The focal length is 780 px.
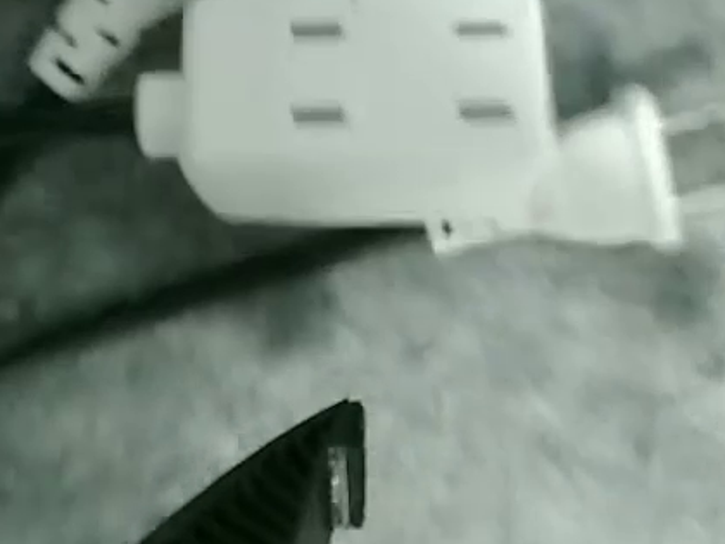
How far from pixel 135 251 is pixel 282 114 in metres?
0.04

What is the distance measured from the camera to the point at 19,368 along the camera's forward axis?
13.3 centimetres

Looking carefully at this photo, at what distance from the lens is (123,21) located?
4.29 inches

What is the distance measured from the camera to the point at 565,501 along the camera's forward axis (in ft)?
0.45

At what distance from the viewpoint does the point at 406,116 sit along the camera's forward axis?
0.10 m

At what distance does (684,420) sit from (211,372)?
3.25 inches

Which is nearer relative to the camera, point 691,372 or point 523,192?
point 523,192

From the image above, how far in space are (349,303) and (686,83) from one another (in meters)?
0.06

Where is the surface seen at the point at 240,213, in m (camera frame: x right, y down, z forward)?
(-0.018, -0.009, 0.115)

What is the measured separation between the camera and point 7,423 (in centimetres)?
13.8

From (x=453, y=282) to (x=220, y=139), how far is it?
0.149 feet

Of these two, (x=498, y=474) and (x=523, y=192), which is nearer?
(x=523, y=192)

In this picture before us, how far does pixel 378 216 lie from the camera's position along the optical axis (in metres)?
0.12

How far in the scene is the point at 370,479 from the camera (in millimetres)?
138

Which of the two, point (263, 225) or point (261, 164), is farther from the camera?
point (263, 225)

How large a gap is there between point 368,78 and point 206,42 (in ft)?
0.07

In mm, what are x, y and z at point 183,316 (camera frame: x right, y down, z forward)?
(-29, 7, 132)

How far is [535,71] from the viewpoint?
0.10 meters

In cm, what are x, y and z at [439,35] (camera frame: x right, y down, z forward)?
(1.0, -3.0, 9.8)

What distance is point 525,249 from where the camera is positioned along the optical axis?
0.13 metres

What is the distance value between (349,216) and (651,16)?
0.06 metres
